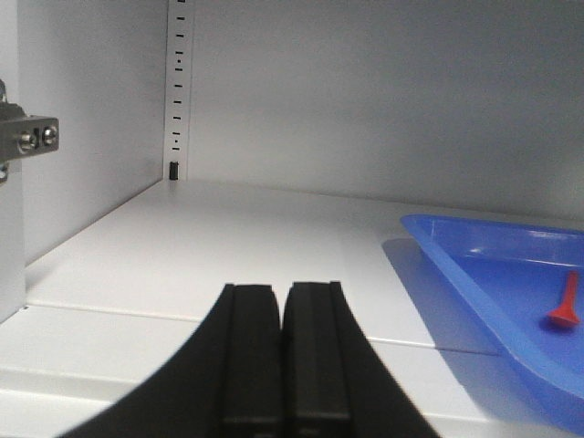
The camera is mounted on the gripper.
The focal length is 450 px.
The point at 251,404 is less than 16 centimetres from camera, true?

yep

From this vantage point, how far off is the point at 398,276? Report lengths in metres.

around 0.331 metres

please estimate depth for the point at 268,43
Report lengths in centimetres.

around 54.5 centimetres

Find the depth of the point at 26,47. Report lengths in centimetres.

around 26.0 centimetres

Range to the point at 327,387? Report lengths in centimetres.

around 7.6 centimetres

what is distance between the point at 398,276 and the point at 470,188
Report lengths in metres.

around 0.300 metres

